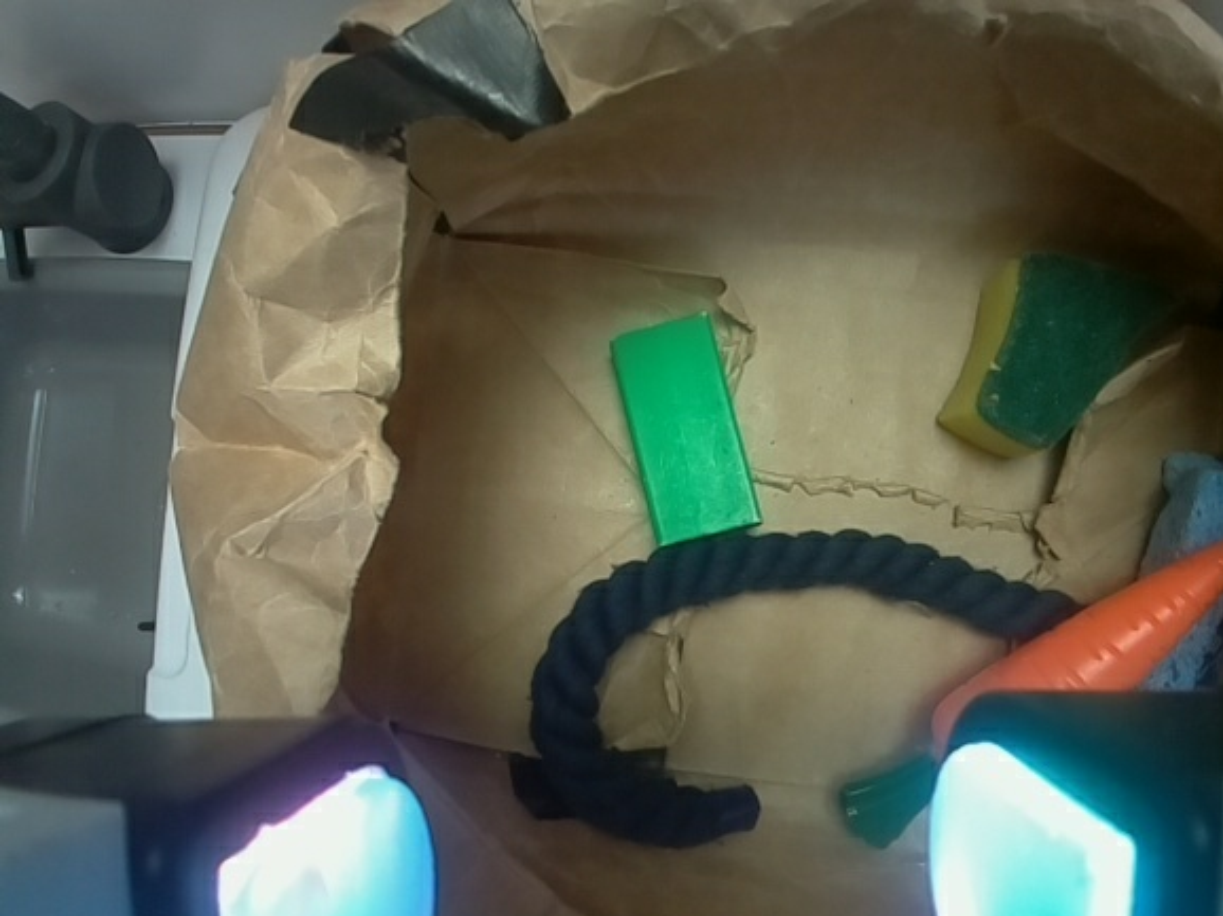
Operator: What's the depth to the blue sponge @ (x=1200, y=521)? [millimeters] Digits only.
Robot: 176
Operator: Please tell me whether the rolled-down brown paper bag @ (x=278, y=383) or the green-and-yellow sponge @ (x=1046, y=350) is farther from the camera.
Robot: green-and-yellow sponge
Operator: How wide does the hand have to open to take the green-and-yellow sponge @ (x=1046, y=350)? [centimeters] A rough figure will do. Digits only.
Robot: 6
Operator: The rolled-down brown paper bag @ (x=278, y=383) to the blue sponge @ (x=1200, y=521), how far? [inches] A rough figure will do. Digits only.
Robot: 9
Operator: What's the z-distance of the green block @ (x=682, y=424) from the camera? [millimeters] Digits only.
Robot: 193
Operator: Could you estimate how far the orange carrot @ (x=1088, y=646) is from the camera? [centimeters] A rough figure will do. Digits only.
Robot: 17
